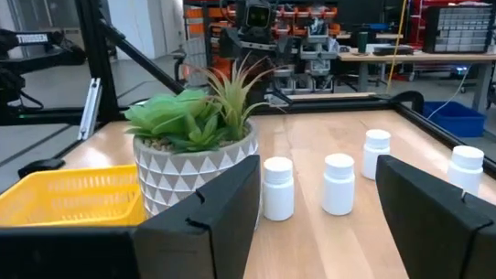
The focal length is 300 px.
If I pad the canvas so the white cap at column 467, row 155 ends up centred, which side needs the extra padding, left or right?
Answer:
right
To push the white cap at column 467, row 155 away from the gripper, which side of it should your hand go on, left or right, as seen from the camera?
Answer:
left
